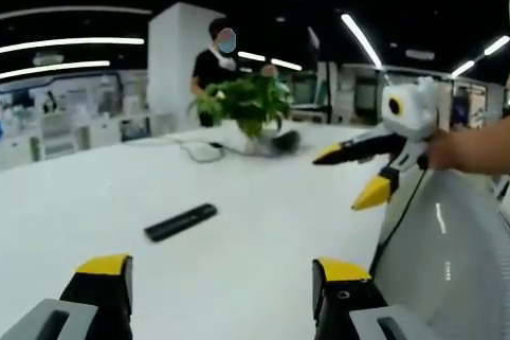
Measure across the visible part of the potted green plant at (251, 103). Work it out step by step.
Actual span ~ 34.0 cm
Edge pixels: (209, 86), (285, 118)
Apparent span = sqrt((285 - 209)**2 + (118 - 86)**2) = 82 px
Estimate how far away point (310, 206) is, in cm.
44.0
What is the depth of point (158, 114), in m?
3.262
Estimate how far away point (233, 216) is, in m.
0.420
